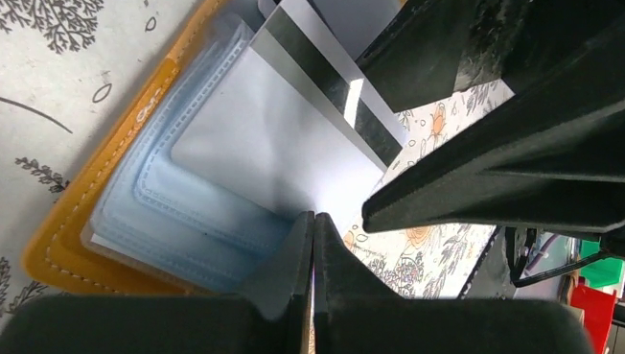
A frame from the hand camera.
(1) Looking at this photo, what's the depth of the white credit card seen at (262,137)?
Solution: Maybe 12.0 centimetres.
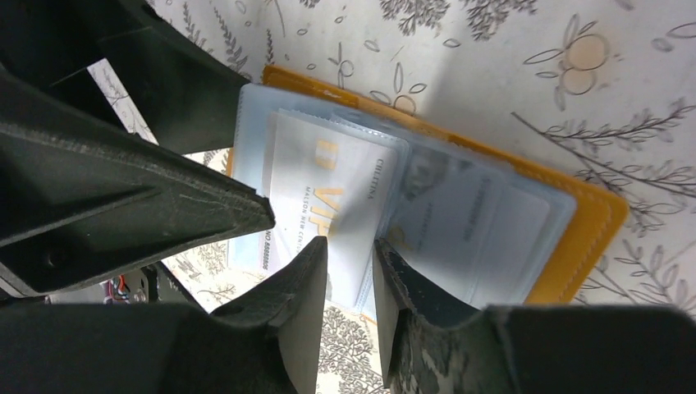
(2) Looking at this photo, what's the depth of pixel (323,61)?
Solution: Maybe 15.6 centimetres.
